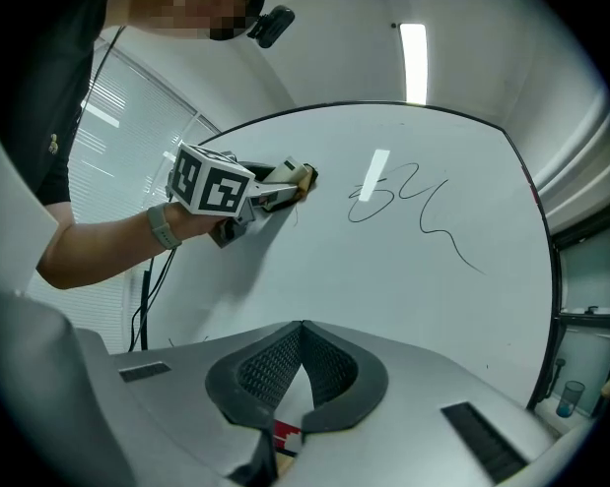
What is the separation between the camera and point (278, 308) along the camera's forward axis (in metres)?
0.241

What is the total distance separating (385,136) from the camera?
0.865 feet

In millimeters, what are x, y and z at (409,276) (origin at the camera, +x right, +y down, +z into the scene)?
(156, 50, 192)

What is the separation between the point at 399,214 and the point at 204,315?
450 mm

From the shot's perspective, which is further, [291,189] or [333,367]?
[291,189]

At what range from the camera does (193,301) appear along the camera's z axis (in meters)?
0.308

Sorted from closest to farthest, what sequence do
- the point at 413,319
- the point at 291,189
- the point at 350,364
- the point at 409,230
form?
1. the point at 350,364
2. the point at 413,319
3. the point at 409,230
4. the point at 291,189

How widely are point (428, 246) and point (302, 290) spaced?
0.706 ft

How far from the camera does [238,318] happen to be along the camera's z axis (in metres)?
0.260

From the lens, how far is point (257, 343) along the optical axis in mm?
74

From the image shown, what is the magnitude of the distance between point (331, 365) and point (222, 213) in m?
0.185

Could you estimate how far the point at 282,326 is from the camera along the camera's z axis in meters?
0.098

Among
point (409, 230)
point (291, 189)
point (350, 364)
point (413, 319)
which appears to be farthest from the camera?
point (291, 189)

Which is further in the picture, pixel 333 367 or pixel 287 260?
pixel 287 260

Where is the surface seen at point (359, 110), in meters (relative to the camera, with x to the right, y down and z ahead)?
(0.145, -0.361, 0.309)

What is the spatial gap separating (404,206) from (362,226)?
0.083m

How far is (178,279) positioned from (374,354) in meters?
0.487

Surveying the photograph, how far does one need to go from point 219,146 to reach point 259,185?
0.441 metres

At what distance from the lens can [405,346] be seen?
65 millimetres

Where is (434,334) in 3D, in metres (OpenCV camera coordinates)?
(0.194, 0.137, 0.159)

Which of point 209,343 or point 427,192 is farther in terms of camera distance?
point 427,192

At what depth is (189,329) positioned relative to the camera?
0.971 feet

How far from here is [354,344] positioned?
0.073 meters
